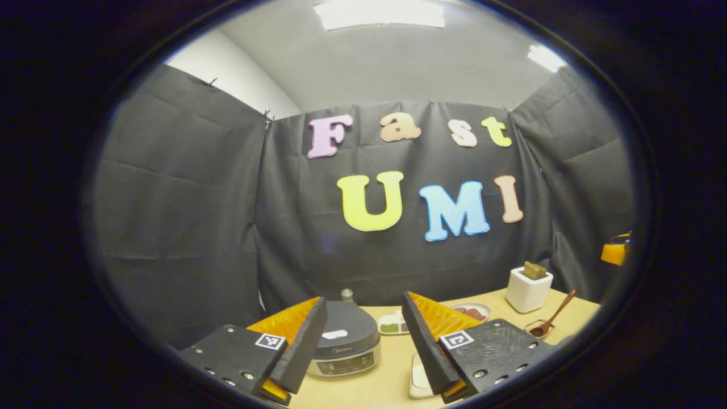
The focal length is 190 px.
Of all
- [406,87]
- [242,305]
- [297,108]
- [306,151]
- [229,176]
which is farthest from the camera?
[297,108]

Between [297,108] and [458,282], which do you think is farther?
[297,108]

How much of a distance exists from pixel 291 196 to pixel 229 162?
47.3cm

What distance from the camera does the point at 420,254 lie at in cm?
87.5

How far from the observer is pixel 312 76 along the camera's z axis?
206.1 centimetres

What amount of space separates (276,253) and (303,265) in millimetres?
181

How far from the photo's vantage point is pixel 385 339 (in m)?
0.47

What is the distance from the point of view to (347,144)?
106.5cm

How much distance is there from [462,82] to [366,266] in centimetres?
303.4

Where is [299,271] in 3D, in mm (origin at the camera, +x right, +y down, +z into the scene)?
(-363, 409, 913)

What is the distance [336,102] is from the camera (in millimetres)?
2773

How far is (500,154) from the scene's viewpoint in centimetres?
91.9

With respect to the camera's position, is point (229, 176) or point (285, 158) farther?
point (285, 158)

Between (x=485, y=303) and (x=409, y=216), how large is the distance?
2.135ft

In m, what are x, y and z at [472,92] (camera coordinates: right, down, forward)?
(1.733, -2.071, 1.937)

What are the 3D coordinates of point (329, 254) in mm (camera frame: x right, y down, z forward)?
(-181, 284, 920)

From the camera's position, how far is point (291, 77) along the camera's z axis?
1984 mm

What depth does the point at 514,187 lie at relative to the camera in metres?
0.85

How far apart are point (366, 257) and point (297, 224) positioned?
1.410 feet

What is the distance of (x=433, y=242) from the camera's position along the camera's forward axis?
2.879 ft

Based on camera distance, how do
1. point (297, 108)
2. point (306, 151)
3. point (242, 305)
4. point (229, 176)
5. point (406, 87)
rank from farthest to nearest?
point (297, 108)
point (406, 87)
point (306, 151)
point (229, 176)
point (242, 305)

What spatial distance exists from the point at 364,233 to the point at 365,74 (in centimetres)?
267.5

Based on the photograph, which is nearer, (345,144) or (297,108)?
(345,144)
